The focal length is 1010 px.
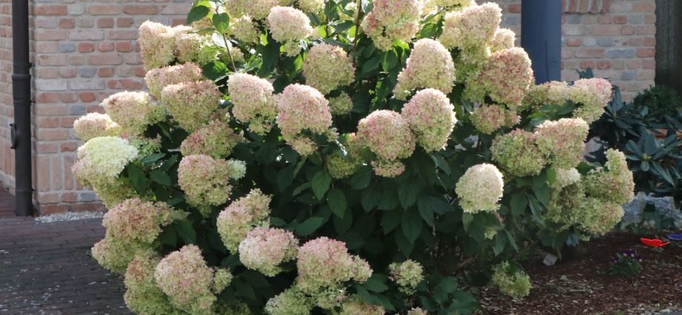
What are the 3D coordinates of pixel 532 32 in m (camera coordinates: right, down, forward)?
(0.98, -0.64, 5.14)

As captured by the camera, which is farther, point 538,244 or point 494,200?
point 538,244

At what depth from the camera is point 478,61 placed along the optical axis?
3.99 m

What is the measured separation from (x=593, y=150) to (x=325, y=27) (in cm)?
442

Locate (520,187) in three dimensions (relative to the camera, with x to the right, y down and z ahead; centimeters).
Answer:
(71, 12, 397)

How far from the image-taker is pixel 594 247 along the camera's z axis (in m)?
5.88

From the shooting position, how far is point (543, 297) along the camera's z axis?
5.04 m

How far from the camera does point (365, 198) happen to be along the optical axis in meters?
3.85

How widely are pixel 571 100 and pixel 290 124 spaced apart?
1.26 meters

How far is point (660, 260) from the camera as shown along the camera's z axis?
18.4 ft

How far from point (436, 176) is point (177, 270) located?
105cm

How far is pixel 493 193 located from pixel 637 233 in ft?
9.14

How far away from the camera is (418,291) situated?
409 centimetres

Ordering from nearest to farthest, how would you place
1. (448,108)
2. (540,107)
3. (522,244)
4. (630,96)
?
(448,108) → (540,107) → (522,244) → (630,96)

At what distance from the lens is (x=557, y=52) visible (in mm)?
5180

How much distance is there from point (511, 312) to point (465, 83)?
4.39 feet

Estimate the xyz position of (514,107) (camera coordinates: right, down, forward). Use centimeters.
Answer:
(70, -20, 405)

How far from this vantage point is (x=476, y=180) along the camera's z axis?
141 inches

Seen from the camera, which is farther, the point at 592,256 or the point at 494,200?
the point at 592,256

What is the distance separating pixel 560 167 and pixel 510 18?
4404 mm

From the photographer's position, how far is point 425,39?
374cm

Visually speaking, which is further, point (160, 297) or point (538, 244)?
point (538, 244)

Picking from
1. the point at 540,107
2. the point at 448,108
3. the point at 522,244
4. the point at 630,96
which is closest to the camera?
the point at 448,108
